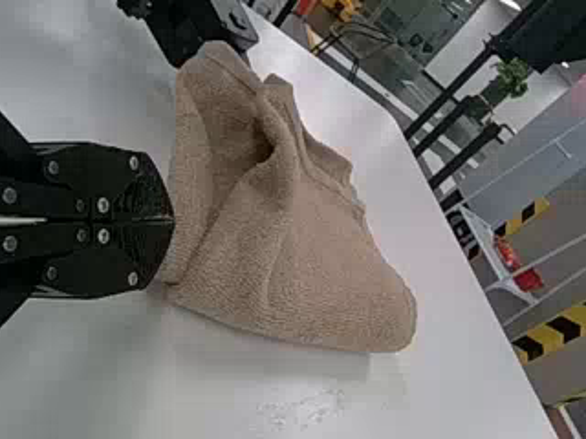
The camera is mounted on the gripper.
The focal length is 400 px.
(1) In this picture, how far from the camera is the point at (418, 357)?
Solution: about 336 mm
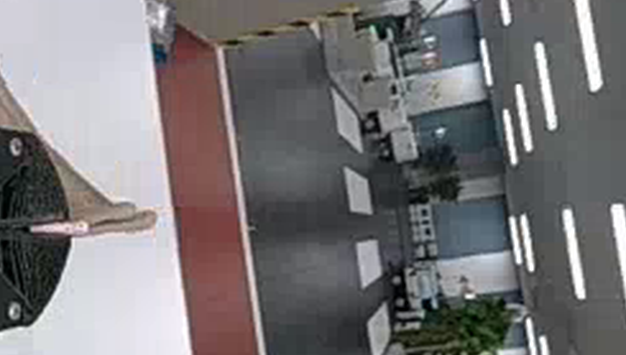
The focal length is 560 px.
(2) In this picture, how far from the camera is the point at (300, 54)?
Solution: about 5469 mm
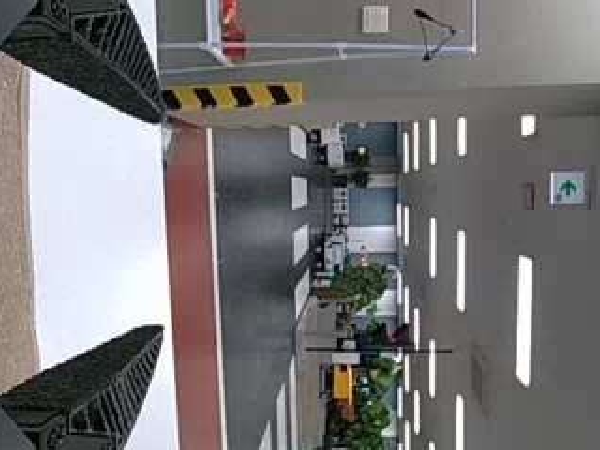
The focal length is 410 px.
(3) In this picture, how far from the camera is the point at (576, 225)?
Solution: about 2907 mm
